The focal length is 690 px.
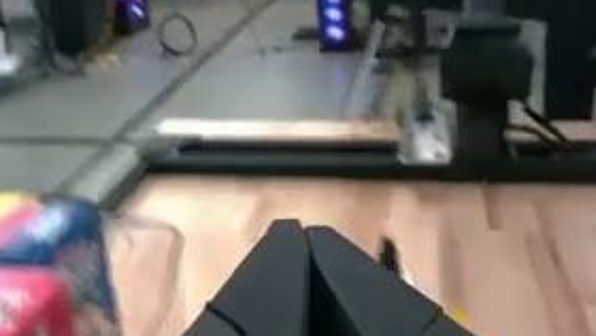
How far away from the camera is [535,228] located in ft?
2.058

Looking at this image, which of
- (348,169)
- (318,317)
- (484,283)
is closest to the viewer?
(318,317)

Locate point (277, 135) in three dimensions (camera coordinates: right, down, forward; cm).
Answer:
(-2.7, -4.2, 85.8)

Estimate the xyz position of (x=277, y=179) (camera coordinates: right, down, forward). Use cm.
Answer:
(-2.3, 1.2, 74.8)

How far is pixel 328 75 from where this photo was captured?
391.0 cm

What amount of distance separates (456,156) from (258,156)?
8.46 inches

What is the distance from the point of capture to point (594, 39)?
92.8 centimetres

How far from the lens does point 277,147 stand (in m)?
0.818

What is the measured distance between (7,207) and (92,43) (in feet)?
14.442

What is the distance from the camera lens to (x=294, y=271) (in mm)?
88

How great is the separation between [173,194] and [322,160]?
0.542 feet

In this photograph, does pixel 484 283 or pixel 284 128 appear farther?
pixel 284 128

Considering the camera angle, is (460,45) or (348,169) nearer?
(460,45)

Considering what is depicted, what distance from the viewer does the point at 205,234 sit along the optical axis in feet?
2.124

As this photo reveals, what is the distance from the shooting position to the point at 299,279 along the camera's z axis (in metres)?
0.085

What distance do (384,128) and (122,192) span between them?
0.323 m

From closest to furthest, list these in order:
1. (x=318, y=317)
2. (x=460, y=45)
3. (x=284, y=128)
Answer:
(x=318, y=317) < (x=460, y=45) < (x=284, y=128)

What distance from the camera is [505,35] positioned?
660 millimetres

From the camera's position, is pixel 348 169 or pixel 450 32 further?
pixel 348 169

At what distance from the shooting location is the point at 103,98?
149.85 inches

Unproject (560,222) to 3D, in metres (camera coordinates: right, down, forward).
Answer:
(0.232, 0.047, 0.637)

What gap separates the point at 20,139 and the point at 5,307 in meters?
3.224

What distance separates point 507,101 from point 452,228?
153mm
